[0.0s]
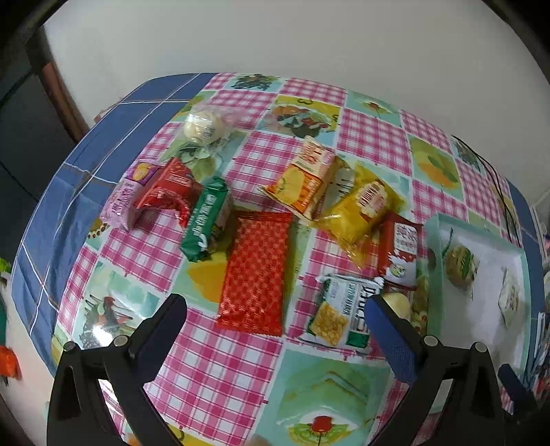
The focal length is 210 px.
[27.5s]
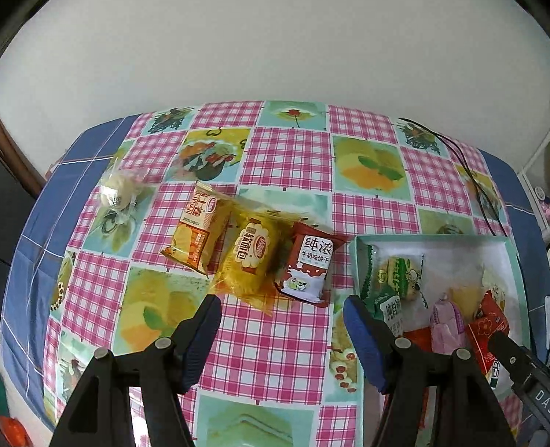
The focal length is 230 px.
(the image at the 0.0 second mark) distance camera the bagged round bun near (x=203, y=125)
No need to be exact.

Roughly 23 cm

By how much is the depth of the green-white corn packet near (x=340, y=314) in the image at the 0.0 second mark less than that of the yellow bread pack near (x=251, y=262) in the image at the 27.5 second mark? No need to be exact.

3 cm

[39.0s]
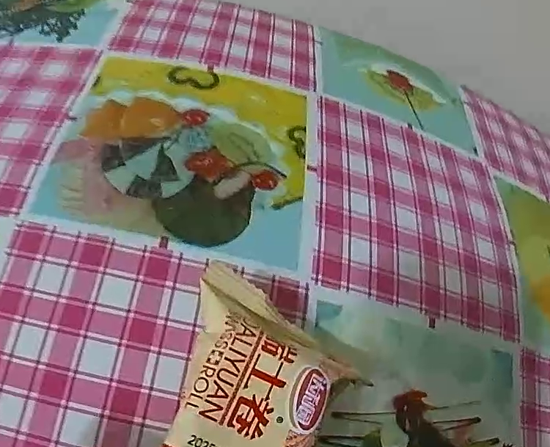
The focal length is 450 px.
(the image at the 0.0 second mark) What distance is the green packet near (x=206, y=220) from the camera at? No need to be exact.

Roughly 17 cm

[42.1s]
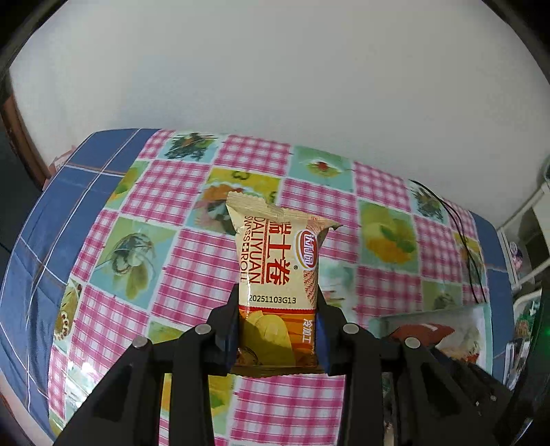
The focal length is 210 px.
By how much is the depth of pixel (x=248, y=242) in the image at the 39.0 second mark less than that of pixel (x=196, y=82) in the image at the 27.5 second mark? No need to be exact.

19 cm

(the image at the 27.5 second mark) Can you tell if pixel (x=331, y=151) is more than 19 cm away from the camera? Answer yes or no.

Yes

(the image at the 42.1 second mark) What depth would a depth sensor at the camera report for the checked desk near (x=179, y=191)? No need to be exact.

Roughly 30 cm

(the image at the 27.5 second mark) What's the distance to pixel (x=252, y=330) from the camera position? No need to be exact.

Roughly 20 cm

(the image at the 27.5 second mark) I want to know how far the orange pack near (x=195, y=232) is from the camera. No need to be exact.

Roughly 23 cm

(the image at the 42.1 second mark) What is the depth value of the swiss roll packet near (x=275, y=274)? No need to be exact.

Roughly 9 cm

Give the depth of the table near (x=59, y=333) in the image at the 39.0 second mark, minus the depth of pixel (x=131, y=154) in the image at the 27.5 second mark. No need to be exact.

-21 cm

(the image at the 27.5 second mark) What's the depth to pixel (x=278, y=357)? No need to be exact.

Roughly 19 cm

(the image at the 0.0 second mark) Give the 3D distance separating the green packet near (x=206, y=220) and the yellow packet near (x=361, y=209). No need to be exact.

Roughly 14 cm

